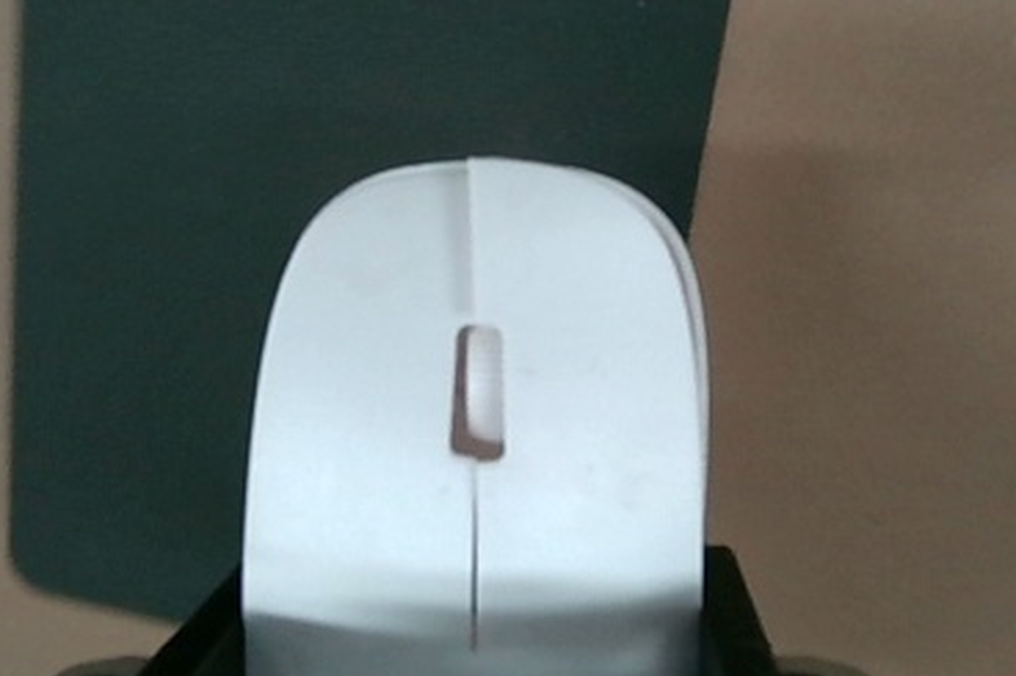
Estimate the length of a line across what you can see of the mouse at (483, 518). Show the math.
Actual span ≈ 5.6 cm
Edges: (247, 518), (702, 518)
Span in the image = 702 - 247 = 455 px
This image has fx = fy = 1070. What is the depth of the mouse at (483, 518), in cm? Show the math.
Distance from the camera = focal length * actual span / span in the image = 1070 * 5.6 / 455 = 13.2 cm
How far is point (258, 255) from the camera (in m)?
0.25
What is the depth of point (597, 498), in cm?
13.1
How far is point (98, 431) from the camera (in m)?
0.27
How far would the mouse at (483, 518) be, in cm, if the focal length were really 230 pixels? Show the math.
Distance from the camera = focal length * actual span / span in the image = 230 * 5.6 / 455 = 2.8 cm
